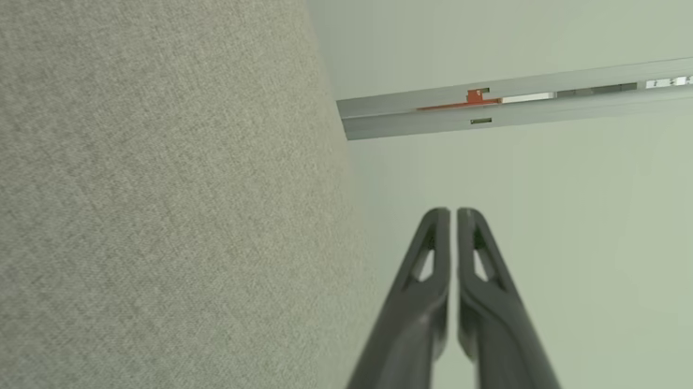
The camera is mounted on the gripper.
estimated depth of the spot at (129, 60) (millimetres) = 207
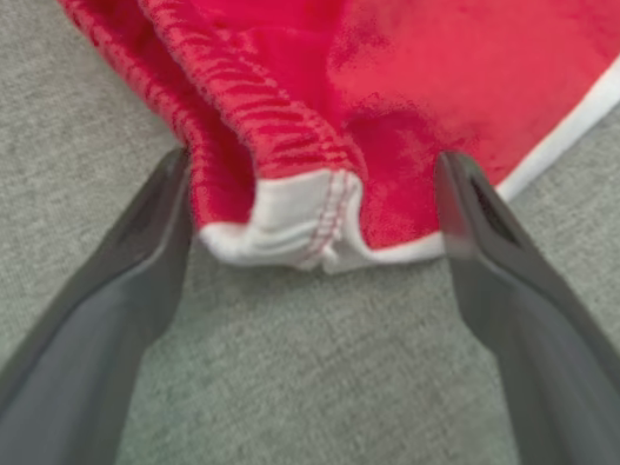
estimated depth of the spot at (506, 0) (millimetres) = 117
